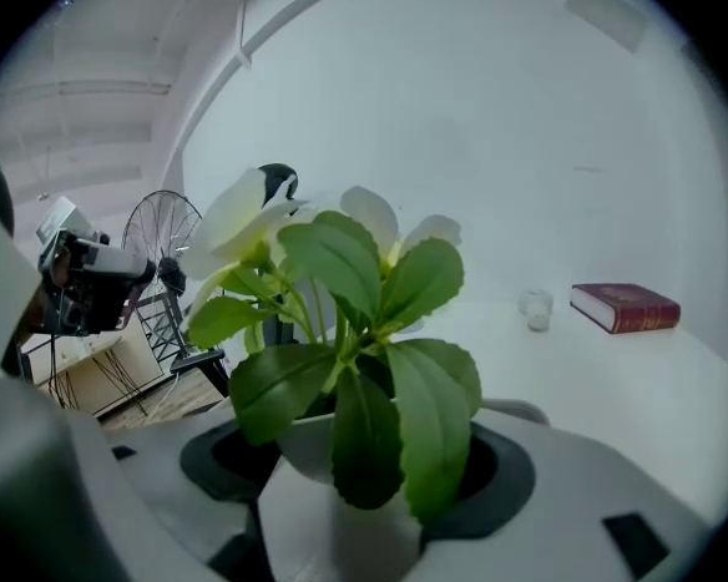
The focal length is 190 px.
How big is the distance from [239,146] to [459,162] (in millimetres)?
894

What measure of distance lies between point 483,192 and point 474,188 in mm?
21

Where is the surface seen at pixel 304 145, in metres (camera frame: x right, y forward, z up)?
(-0.188, 0.519, 0.481)

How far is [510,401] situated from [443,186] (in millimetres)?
441

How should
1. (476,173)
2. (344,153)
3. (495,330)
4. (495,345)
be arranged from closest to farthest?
(495,345) < (495,330) < (476,173) < (344,153)

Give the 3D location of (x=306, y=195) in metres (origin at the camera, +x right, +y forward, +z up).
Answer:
(-0.189, 0.574, 0.320)

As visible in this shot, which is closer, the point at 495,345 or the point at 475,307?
the point at 495,345

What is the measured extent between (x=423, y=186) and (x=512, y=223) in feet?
0.733

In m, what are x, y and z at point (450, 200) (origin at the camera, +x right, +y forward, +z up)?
(0.203, 0.401, 0.214)

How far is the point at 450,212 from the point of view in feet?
1.340

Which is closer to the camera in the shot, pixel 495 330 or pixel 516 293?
pixel 495 330

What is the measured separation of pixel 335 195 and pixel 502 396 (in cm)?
59.4

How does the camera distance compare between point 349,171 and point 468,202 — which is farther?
point 349,171

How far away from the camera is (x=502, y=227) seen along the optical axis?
36.2cm

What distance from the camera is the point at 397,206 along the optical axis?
0.462 metres

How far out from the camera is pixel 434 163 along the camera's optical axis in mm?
392

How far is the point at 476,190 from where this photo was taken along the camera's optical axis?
367mm

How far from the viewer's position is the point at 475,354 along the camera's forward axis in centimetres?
25.0

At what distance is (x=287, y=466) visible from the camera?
0.113 meters

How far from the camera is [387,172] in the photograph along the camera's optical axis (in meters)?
0.448

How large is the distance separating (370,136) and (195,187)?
4.194ft

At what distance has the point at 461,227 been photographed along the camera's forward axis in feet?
1.330

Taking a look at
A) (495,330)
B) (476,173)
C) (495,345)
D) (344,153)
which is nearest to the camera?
(495,345)
